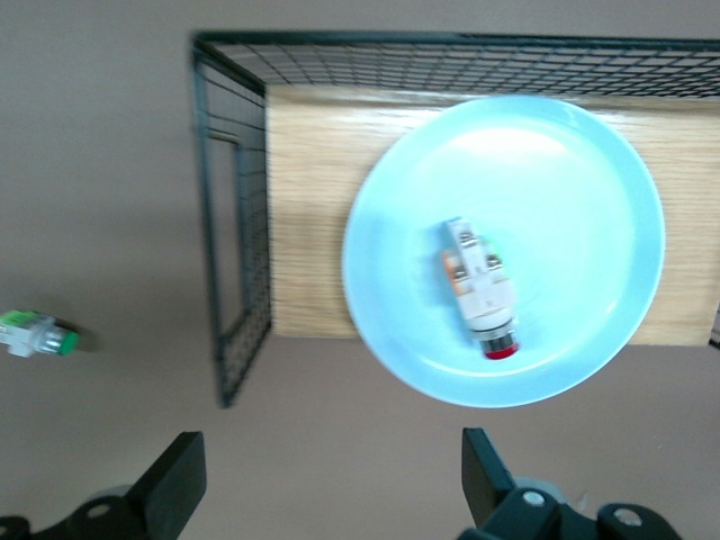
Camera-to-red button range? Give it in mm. 233 mm
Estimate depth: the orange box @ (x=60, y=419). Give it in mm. not in view
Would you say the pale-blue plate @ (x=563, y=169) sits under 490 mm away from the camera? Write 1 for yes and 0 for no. 1
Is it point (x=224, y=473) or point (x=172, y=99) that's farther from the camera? point (x=224, y=473)
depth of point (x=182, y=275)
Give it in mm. 439 mm
